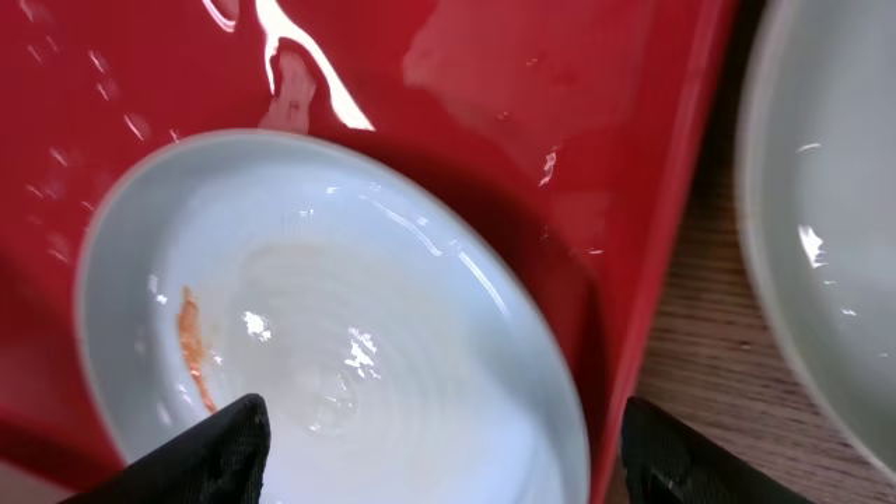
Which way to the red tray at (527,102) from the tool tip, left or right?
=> right
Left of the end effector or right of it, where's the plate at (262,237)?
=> left
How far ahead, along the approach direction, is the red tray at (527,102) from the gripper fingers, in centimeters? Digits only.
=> 4.9
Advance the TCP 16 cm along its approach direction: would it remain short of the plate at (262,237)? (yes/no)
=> no
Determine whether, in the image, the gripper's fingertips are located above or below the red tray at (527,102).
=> below
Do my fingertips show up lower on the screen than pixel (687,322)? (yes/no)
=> yes
